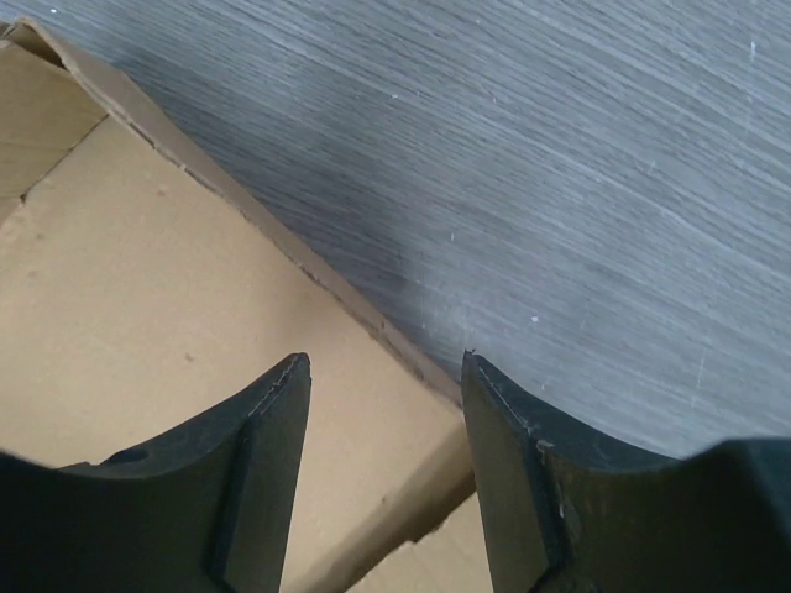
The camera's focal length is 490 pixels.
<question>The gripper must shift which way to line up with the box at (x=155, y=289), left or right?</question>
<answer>left</answer>
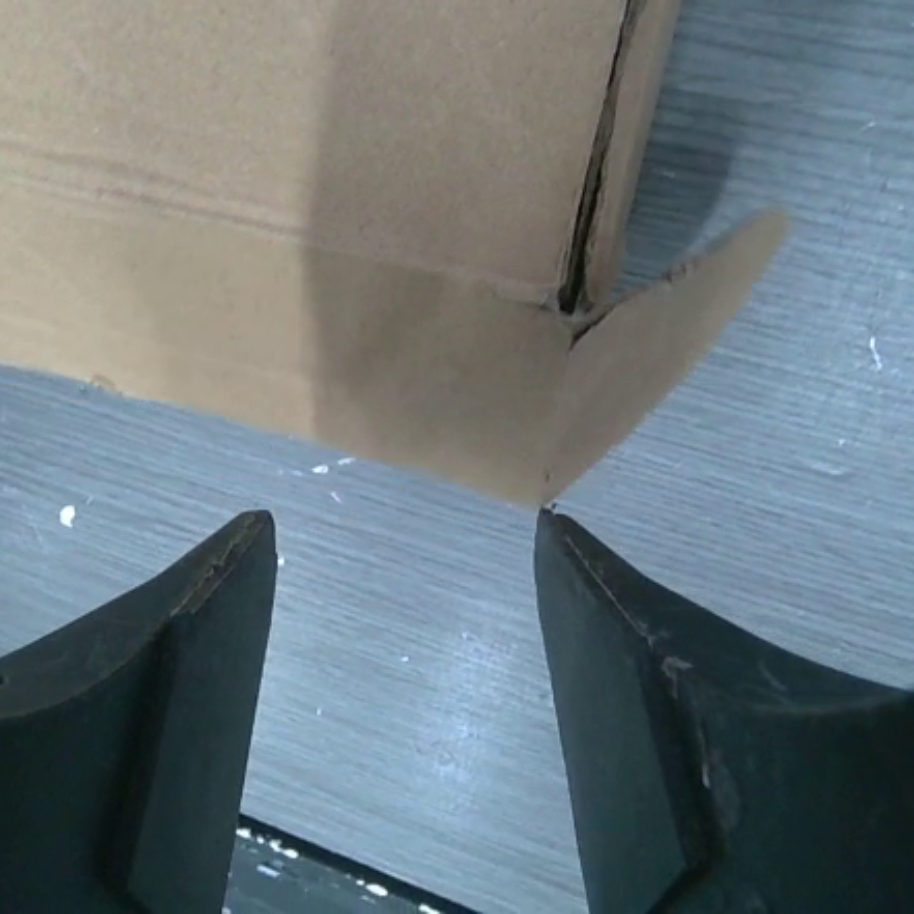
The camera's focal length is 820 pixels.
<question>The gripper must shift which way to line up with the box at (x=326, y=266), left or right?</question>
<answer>left</answer>
